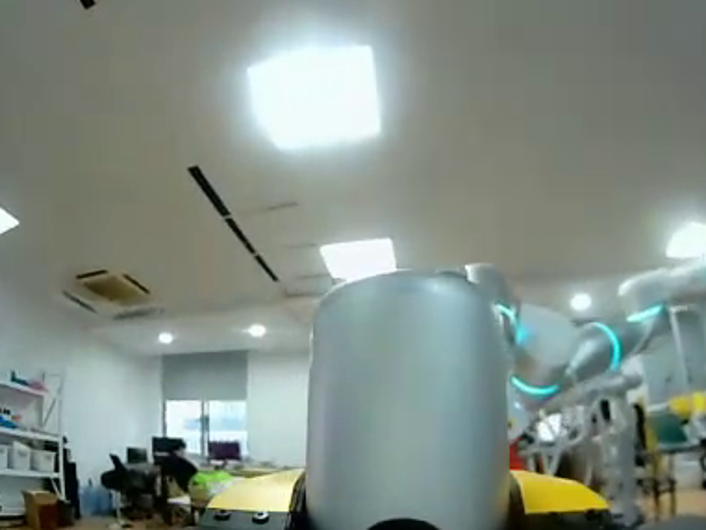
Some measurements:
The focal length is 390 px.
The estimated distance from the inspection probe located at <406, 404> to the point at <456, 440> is 1.3 cm.
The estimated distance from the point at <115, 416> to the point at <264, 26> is 495.6 cm.
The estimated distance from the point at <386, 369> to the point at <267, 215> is 288.3 cm.
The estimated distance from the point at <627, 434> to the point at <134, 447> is 557.1 cm.
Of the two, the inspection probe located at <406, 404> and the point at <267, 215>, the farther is the point at <267, 215>.
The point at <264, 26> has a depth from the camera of 152.1 cm.
